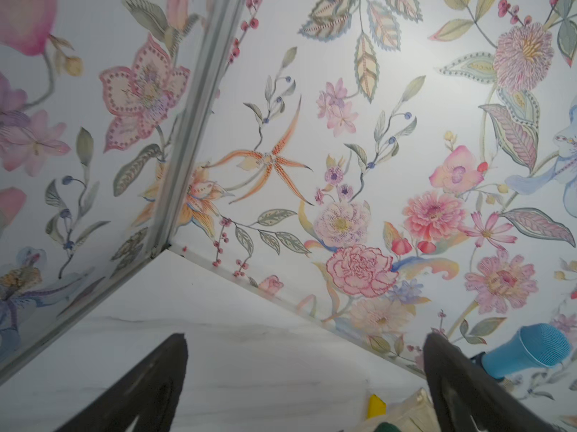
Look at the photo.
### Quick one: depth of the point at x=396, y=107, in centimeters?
Close to 42.5 cm.

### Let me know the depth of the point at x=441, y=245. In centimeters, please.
49.2 cm from the camera.

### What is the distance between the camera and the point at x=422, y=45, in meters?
Approximately 0.387 m.

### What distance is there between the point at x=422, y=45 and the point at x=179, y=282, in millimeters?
About 602 mm apart.

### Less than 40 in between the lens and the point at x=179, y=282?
yes

